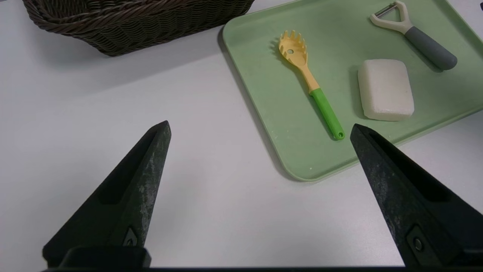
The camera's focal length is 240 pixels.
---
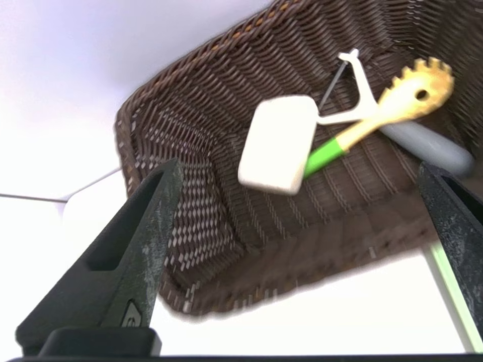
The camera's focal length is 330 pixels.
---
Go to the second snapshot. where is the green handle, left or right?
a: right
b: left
a

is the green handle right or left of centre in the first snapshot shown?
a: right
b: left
a

